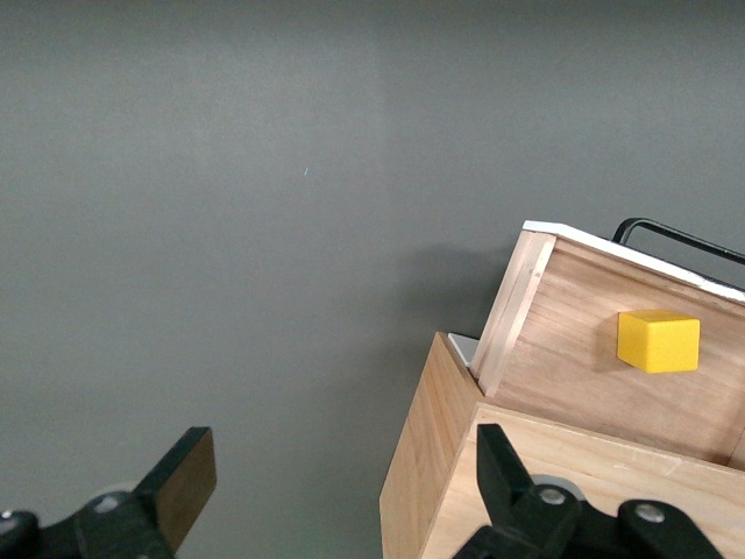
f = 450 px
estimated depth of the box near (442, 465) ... 16 inches
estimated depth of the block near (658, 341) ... 16 inches
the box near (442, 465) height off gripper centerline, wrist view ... 5 inches down
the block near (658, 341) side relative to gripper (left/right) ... right
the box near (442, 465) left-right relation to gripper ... right
